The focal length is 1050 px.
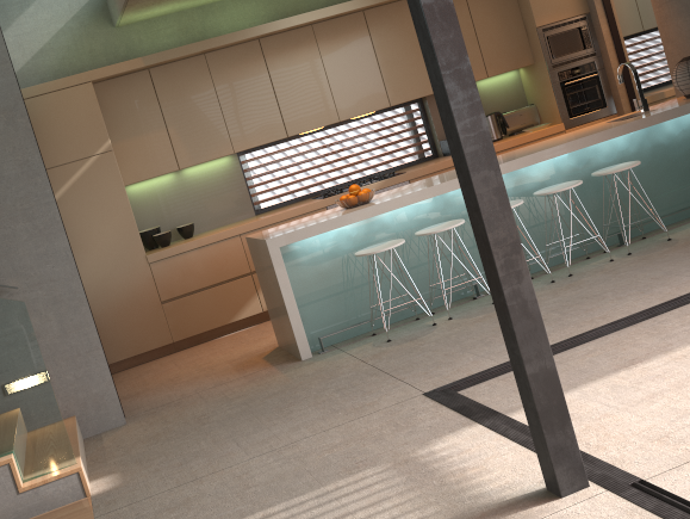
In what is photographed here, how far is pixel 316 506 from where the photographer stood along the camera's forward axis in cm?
462

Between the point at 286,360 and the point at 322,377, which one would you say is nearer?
the point at 322,377

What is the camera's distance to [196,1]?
9.49m

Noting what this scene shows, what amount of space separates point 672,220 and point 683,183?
0.31 metres

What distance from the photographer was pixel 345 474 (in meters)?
4.92

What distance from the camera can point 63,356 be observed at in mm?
7081

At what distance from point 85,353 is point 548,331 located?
307 centimetres

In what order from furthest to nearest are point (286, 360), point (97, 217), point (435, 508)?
point (97, 217)
point (286, 360)
point (435, 508)

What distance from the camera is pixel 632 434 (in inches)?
174

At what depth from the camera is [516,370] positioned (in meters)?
3.97

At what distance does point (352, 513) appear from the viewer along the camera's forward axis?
14.5 ft

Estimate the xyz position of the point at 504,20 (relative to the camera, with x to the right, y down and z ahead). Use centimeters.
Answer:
(157, -234, 1024)

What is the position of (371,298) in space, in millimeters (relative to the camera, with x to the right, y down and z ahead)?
(194, 289, 7820)

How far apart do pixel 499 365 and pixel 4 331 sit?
272cm

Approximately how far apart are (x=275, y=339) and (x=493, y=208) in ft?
16.3

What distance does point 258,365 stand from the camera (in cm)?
781

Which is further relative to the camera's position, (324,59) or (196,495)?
(324,59)

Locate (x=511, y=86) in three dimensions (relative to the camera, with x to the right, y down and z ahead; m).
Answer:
(1.71, -1.77, 10.73)

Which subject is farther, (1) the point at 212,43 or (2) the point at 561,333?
(1) the point at 212,43

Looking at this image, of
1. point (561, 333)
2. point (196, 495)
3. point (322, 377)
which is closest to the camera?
point (196, 495)

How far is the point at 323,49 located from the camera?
385 inches

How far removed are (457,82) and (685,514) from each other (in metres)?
1.66

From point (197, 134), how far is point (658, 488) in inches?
256
